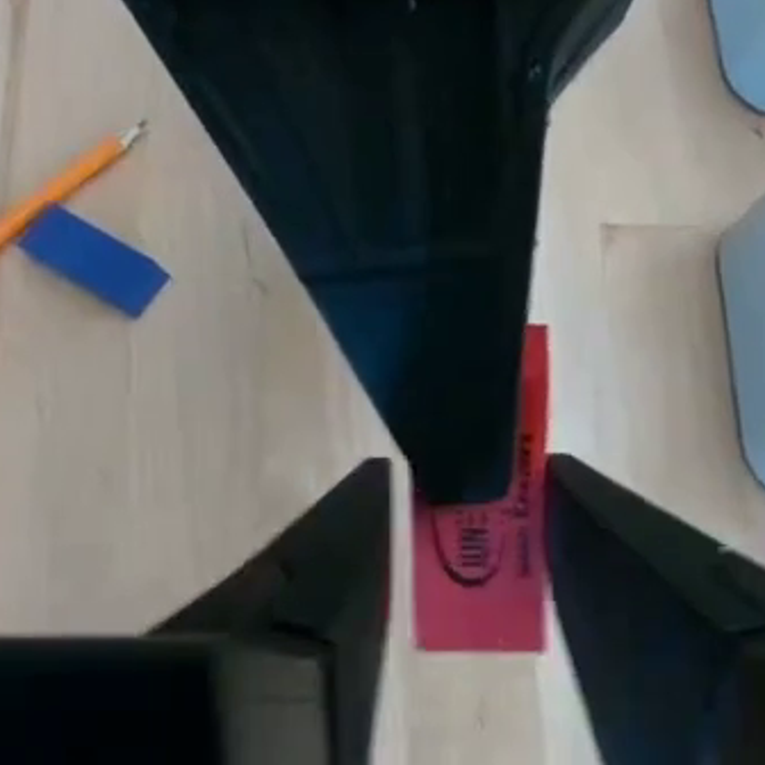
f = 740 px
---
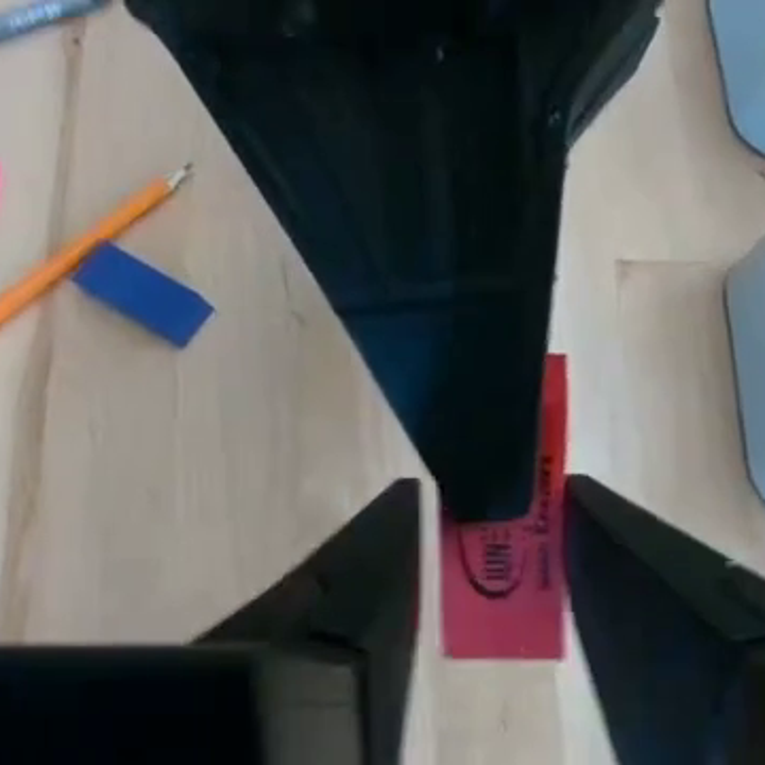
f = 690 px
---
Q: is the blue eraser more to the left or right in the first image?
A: Left.
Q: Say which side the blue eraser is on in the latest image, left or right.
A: Left.
